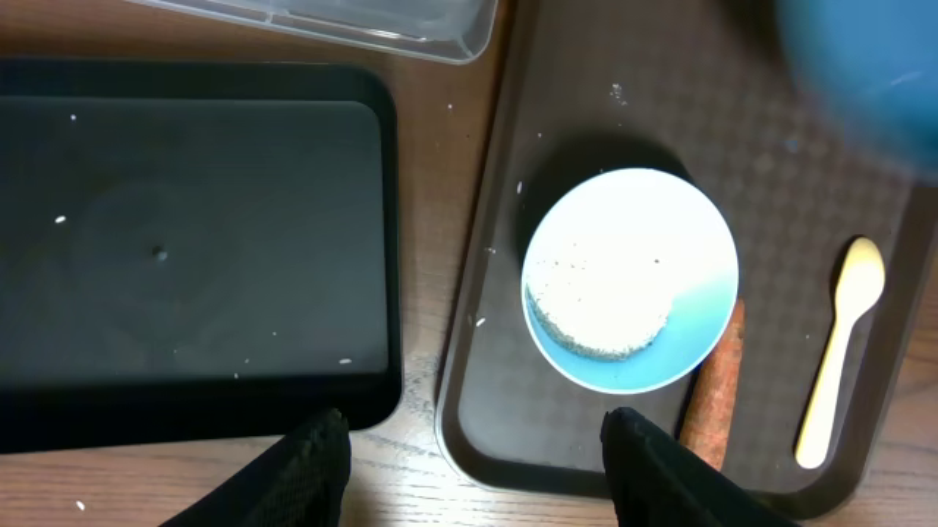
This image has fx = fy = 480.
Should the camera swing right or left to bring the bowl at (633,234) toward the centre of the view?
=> Right.
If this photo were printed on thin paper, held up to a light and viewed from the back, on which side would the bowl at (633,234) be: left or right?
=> Left.
